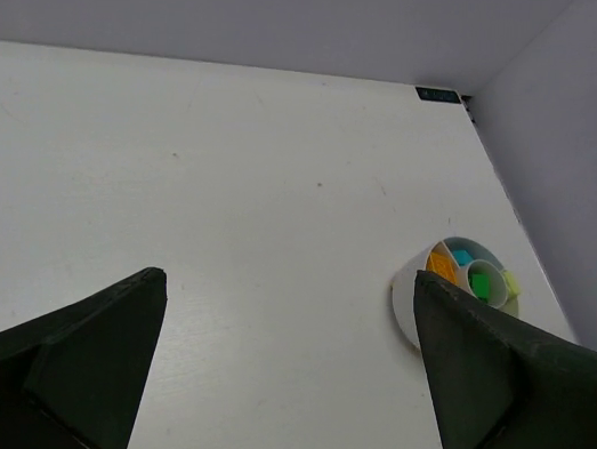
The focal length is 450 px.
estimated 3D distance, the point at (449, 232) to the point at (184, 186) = 16.5 in
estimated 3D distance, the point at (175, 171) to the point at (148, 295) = 18.3 in
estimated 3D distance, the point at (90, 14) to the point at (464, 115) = 26.3 in
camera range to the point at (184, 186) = 22.5 in
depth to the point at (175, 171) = 22.7 in
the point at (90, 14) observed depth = 22.3 in
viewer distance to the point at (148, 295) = 5.3 in
